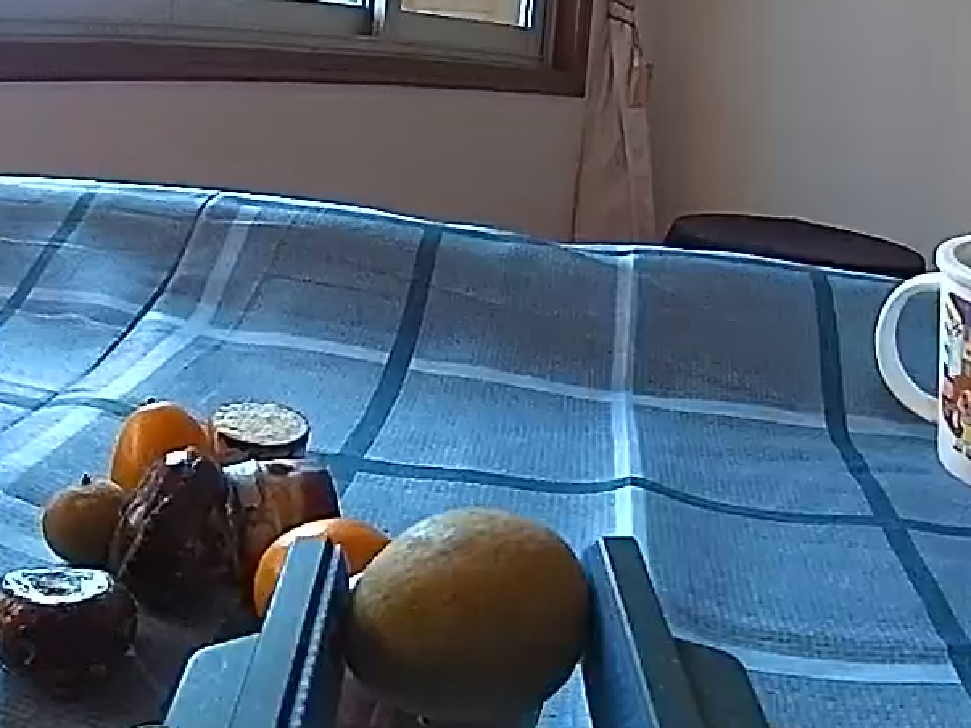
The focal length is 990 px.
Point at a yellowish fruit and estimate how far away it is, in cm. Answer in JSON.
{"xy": [464, 620], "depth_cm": 10.1}
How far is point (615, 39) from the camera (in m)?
2.447
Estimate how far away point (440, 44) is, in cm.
214.5
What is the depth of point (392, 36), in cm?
201.7
